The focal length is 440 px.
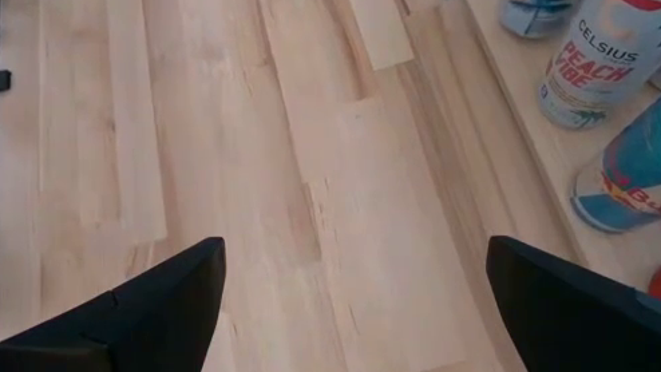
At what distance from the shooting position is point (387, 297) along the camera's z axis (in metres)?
0.36

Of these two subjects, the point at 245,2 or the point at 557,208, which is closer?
the point at 557,208

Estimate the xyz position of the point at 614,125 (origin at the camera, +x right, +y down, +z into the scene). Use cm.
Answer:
(21.2, -4.5, 32.7)

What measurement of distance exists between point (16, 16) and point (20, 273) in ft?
1.10

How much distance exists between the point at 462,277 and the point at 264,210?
18.1cm

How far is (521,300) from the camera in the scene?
0.306 feet

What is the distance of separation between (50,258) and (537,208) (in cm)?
45.5

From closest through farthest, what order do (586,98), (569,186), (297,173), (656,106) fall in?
(656,106) < (586,98) < (569,186) < (297,173)

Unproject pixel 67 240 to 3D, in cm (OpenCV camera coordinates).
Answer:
(-26.2, 5.4, 42.6)

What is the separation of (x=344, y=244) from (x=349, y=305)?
0.05m

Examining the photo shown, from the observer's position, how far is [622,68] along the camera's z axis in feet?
0.81

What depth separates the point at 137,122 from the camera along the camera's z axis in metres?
0.46

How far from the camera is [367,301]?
1.187 feet

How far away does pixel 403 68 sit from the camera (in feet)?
1.38

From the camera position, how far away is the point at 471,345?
1.114 ft

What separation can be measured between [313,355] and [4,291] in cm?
31.7

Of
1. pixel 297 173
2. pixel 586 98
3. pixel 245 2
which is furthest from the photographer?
pixel 245 2

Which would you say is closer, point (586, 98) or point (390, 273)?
point (586, 98)

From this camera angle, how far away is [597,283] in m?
0.08

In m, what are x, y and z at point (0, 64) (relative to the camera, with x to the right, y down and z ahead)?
(-0.402, -0.148, 0.515)

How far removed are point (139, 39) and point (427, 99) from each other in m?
0.33

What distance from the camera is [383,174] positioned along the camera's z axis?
39.2 centimetres

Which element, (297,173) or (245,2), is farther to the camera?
(245,2)
